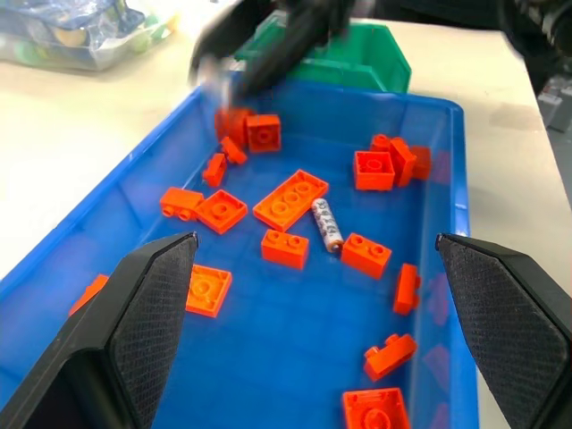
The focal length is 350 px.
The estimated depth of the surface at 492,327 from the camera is 0.076 m.
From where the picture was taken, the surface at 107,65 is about 0.493 m away.
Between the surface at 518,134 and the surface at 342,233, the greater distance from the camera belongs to the surface at 518,134.
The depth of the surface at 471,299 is 0.085 m.
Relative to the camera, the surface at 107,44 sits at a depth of 0.460 m.
